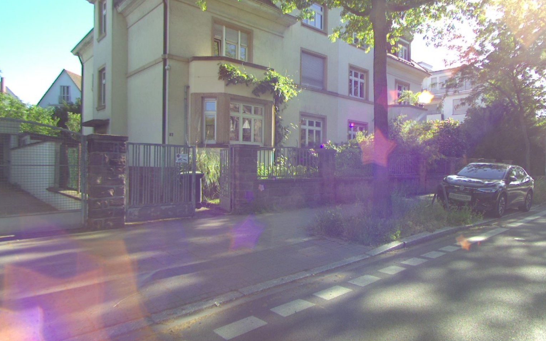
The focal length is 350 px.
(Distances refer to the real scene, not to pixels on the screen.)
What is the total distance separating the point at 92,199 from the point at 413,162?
42.8 feet

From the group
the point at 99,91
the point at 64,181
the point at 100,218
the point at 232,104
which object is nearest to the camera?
the point at 100,218

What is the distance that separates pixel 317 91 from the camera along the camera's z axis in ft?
60.9

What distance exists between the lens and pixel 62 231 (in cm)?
678

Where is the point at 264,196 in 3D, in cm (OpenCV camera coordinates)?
(-24, 70, 980)

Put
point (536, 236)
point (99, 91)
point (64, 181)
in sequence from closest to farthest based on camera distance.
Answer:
1. point (536, 236)
2. point (64, 181)
3. point (99, 91)

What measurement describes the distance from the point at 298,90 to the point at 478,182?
967 centimetres

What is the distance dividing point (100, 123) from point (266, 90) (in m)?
8.36

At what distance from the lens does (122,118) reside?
16.4m

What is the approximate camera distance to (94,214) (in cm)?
702

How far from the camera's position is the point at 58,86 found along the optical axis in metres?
54.2

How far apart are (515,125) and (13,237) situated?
1158 inches

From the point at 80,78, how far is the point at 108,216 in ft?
60.8

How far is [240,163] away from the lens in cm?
929

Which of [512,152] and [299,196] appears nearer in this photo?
[299,196]

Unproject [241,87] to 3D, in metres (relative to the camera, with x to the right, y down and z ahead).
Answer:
(-1.23, -3.13, 13.86)

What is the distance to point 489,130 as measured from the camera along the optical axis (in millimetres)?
25186

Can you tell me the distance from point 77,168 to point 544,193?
1732 cm

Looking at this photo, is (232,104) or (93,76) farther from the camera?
(93,76)

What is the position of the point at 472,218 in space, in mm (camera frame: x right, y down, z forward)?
(5314, 1224, 9213)

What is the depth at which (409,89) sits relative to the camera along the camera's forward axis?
22.6m

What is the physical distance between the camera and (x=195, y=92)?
1342 cm
